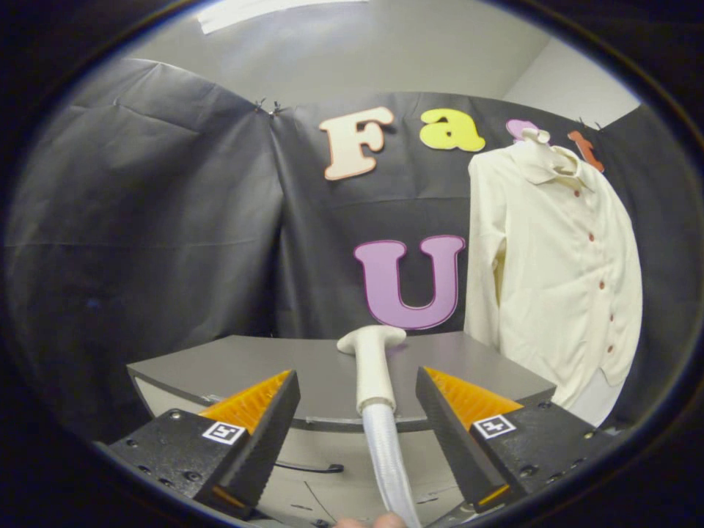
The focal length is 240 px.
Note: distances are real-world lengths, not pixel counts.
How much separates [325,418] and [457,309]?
577mm

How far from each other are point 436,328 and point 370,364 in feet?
1.676

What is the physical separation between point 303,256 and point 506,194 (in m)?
0.557

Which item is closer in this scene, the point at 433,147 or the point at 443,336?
the point at 443,336

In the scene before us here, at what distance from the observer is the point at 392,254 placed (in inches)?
26.70

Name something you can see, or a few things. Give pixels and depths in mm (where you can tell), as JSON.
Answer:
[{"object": "grey table", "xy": [268, 367], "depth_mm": 292}, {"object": "person", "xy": [391, 522]}, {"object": "cream button-up shirt", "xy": [556, 279], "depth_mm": 268}, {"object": "thin black cable", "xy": [328, 470]}]

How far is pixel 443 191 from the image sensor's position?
2.133 ft

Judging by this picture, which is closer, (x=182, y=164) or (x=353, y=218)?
(x=182, y=164)

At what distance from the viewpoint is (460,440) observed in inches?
2.40

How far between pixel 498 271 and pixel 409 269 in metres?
0.369

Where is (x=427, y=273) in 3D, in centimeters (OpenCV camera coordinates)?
(21.4, 3.1, 65.6)

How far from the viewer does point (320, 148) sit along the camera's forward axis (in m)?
0.734

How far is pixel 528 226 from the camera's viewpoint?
0.974 feet

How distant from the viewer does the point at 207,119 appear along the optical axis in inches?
19.14

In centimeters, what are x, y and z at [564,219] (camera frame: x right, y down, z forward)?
(36.3, -9.4, 28.5)

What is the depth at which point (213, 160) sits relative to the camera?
1.750ft

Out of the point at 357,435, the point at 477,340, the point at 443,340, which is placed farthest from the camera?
the point at 443,340

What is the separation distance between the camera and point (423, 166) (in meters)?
0.670
